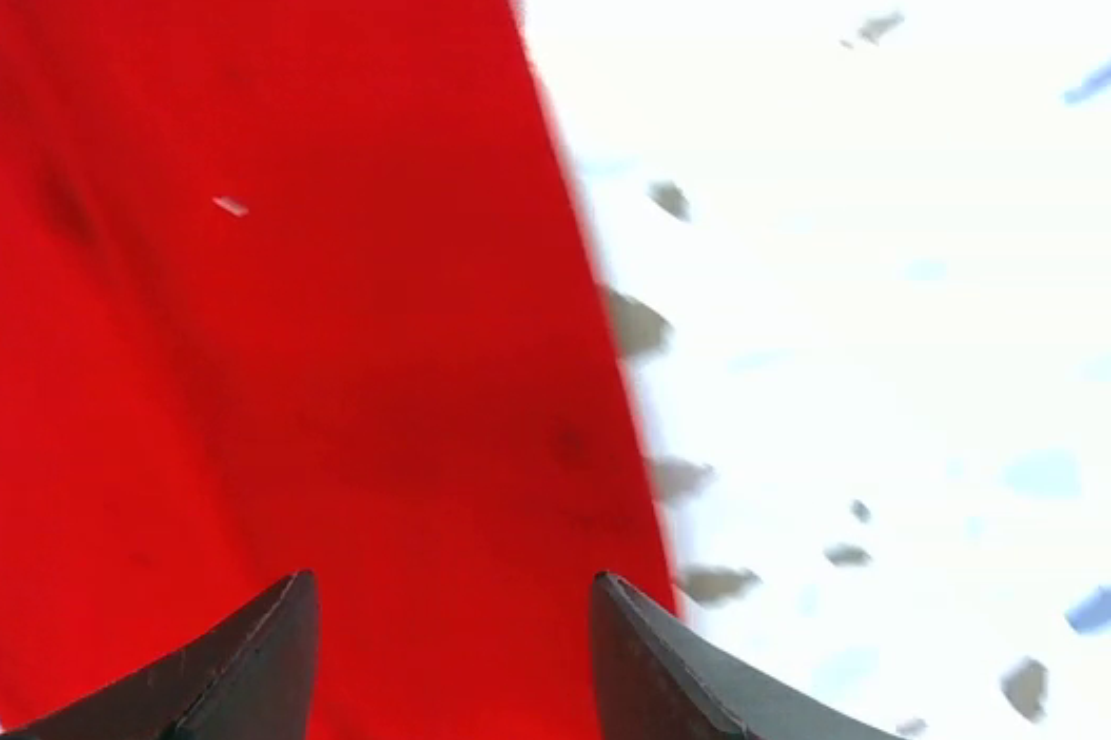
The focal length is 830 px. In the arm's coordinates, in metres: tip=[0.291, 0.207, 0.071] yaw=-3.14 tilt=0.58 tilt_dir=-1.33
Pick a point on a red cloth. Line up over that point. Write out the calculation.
Red cloth: at (110, 399)
Spot straight below the gripper: (489, 494)
Error right in the picture ≈ -0.095 m
Error up in the picture ≈ 0.022 m
Picture right, in the arm's axes = (cos(yaw), sin(yaw)) = (cos(-3.14), sin(-3.14)) = (-1.000, -0.002)
Picture up, in the arm's axes = (-sin(yaw), cos(yaw)) = (0.002, -1.000)
Move = error right · picture right + error up · picture up = -0.095 · (-1.000, -0.002) + 0.022 · (0.002, -1.000) = (0.095, -0.022) m
New position = tip + move = (0.291, 0.207) + (0.095, -0.022) = (0.386, 0.185) m
Length of the move = √(0.095² + (-0.022)²) = 0.098 m
Lined up already (within 0.02 m)? 0.098 ≥ 0.02, so no
